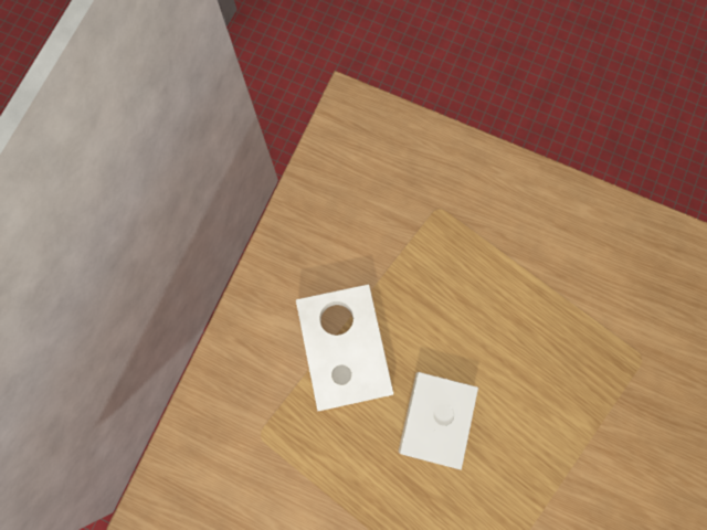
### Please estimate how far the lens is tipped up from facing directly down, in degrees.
12°.

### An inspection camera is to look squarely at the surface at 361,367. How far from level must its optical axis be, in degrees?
90°.

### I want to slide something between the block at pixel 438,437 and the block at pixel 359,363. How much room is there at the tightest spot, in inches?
1 inch.

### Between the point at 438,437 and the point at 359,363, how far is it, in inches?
5 inches.

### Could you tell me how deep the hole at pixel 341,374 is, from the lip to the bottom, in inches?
1 inch.

